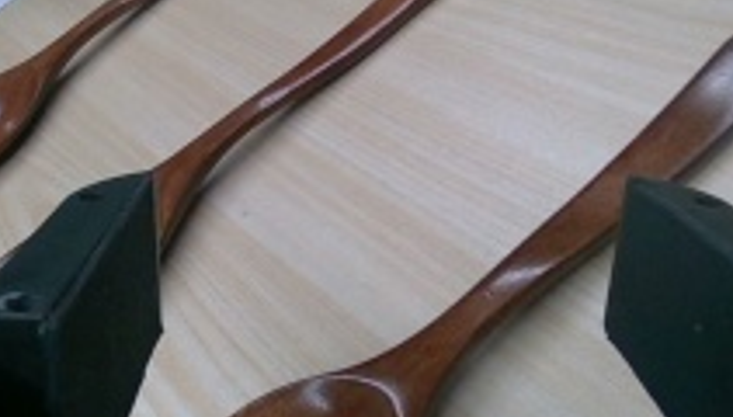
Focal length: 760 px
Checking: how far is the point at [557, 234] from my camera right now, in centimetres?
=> 16.2 centimetres
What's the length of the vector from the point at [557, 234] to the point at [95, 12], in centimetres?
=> 19.6 centimetres
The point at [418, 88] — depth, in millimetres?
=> 209 millimetres
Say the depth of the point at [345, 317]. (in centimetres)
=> 17.4 centimetres
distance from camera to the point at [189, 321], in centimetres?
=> 18.7 centimetres
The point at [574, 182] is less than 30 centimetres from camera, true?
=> yes
